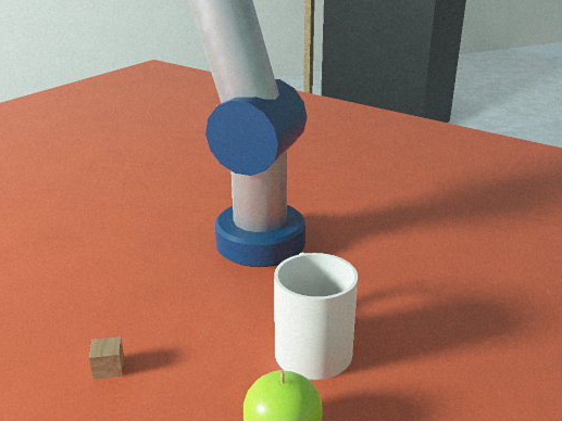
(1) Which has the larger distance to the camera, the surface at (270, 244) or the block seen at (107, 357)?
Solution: the surface at (270, 244)
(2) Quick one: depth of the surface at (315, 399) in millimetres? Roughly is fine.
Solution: 471mm
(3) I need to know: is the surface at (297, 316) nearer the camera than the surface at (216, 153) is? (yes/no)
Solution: yes
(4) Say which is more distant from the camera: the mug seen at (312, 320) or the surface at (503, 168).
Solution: the surface at (503, 168)
